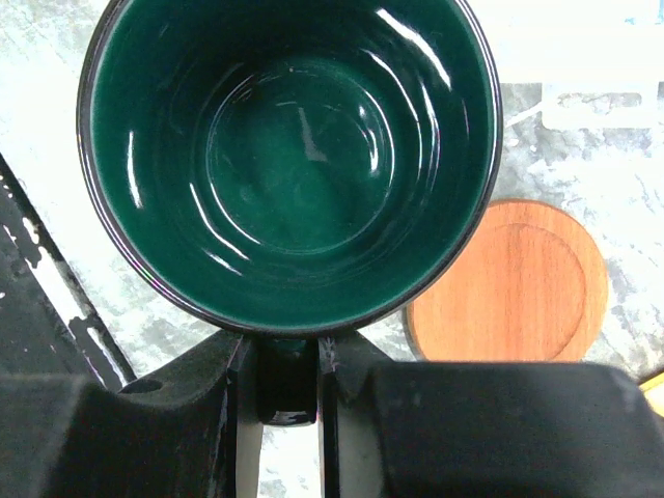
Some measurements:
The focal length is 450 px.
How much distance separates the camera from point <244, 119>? 14.5 cm
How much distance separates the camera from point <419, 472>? 3.4 cm
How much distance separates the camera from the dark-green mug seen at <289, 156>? 14.9 cm
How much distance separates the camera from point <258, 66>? 13.8 cm
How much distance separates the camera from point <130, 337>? 19.4 cm
